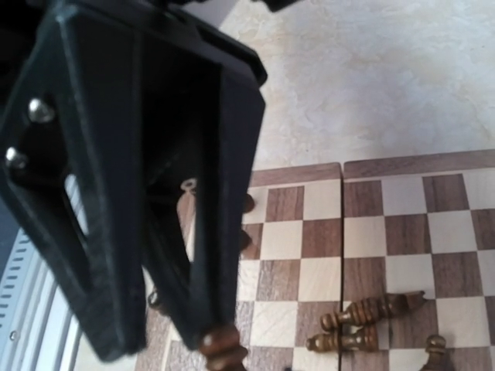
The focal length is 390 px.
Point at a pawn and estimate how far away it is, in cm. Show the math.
Pixel: (363, 312)
Edges: (321, 324), (423, 295)
Size in pixels = √((423 − 321)² + (324 − 295)²) = 106 px
True size ≈ 6.2 cm
Distance from the camera = focal length × true size ÷ size in pixels = 390 × 6.2 ÷ 106 = 22.8 cm
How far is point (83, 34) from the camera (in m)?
0.082
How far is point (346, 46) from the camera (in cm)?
42.2
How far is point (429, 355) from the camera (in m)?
0.197
